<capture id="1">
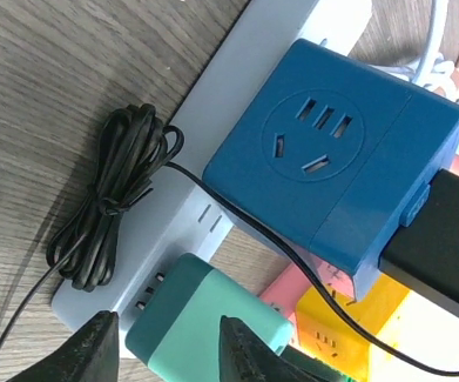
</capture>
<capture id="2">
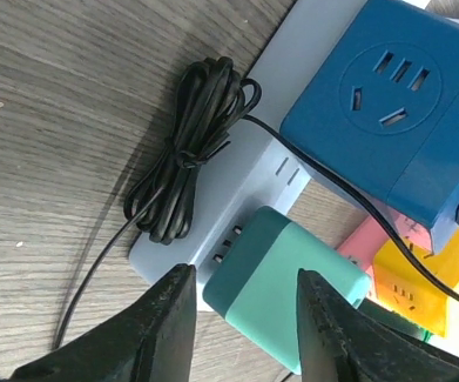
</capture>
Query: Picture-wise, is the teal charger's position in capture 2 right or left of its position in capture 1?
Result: Right
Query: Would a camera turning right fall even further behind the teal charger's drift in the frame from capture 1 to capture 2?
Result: No
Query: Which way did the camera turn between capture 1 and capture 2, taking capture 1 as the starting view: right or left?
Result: Left
